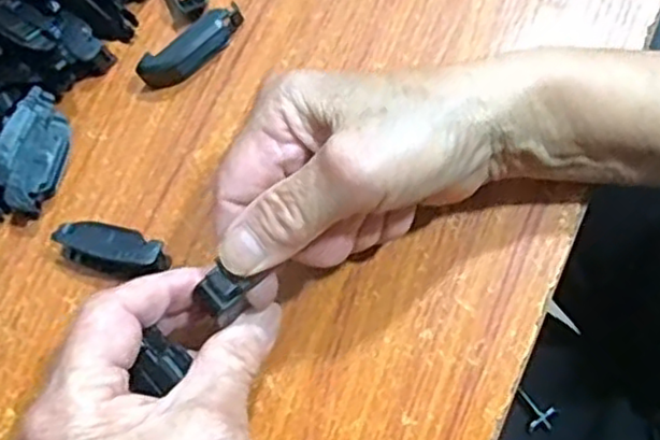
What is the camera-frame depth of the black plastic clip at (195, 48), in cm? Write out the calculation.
Edges: (142, 82), (241, 13)
Physical size across the view ≈ 5.7 cm
Size in pixels = √((241 − 142)² + (82 − 13)²) = 121 px
Focal length ≈ 720 px
Depth = focal length × physical size ÷ size in pixels = 720 × 5.7 ÷ 121 = 33.9 cm
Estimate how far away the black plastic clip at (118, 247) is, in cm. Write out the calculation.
Edges: (52, 236), (170, 266)
Physical size across the view ≈ 5.4 cm
Size in pixels = √((170 − 52)² + (266 − 236)²) = 122 px
Depth = focal length × physical size ÷ size in pixels = 720 × 5.4 ÷ 122 = 31.9 cm
